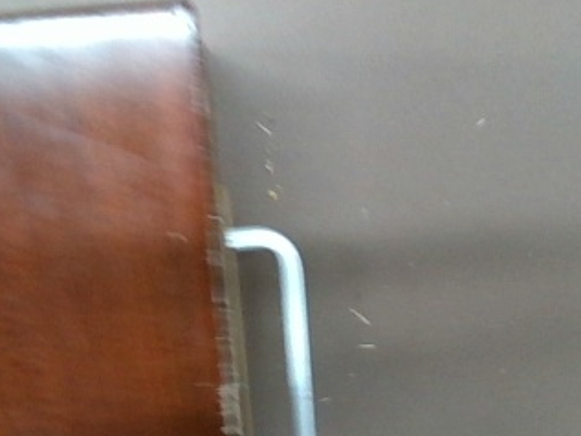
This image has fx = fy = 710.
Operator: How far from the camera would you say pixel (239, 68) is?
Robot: I'd estimate 45.6 cm.
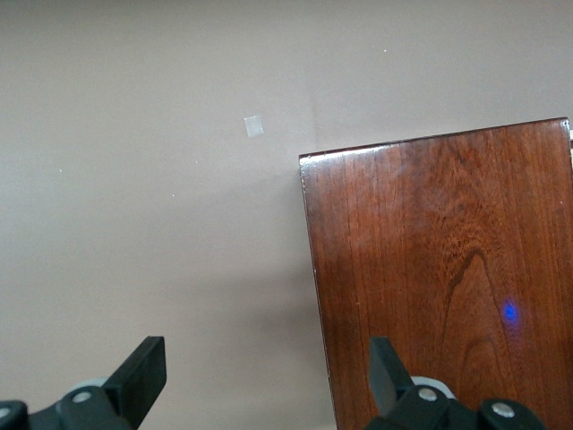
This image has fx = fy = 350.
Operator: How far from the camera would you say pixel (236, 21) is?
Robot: I'd estimate 52.6 cm.
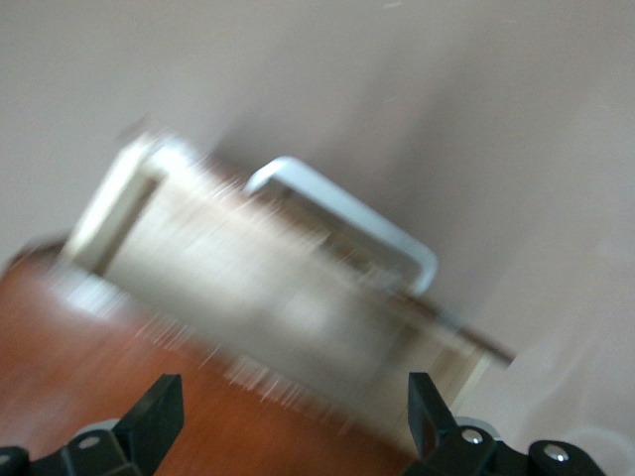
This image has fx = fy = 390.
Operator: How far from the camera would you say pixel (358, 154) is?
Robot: I'd estimate 45.4 cm.
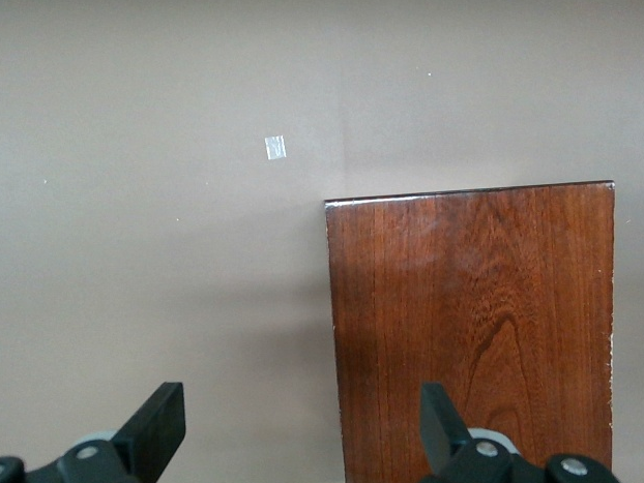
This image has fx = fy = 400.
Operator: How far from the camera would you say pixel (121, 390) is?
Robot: I'd estimate 57.8 cm.
